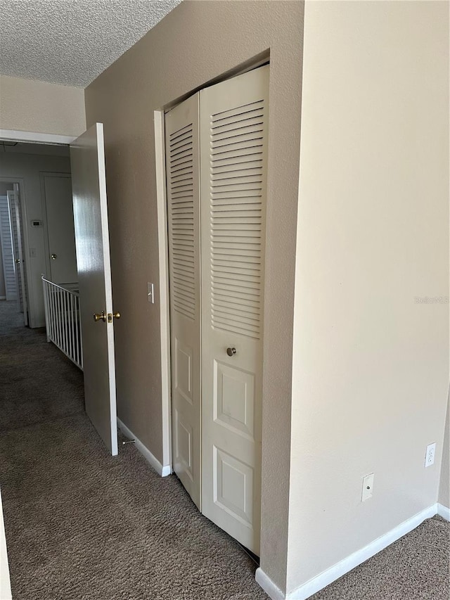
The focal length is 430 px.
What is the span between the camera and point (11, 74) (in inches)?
108

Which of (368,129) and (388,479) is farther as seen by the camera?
(388,479)

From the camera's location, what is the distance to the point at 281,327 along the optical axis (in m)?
1.49

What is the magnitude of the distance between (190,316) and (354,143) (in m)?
1.08

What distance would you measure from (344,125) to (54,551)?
2138 millimetres

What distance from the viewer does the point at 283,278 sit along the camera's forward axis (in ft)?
4.77

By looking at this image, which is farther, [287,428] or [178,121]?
[178,121]

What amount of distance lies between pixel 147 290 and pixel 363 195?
53.9 inches

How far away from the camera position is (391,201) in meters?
1.63

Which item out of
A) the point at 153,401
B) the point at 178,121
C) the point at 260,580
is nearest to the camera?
the point at 260,580

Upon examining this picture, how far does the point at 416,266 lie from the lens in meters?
1.78

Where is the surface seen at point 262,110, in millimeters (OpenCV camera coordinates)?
(136, -683, 1537)

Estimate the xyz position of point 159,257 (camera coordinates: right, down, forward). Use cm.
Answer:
(-35, -23, 230)

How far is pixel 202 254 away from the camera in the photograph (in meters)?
1.92

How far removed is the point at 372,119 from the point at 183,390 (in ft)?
5.06

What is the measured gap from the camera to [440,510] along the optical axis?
2.16 metres

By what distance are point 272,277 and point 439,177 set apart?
2.90ft

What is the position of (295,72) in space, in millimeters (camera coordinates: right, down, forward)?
(219, -704, 1319)

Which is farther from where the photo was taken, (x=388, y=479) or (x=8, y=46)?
(x=8, y=46)

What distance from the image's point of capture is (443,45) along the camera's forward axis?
1.67m

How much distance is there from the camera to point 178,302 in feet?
7.36

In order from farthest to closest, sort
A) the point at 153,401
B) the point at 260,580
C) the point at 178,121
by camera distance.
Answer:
1. the point at 153,401
2. the point at 178,121
3. the point at 260,580

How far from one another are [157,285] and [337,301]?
111 cm
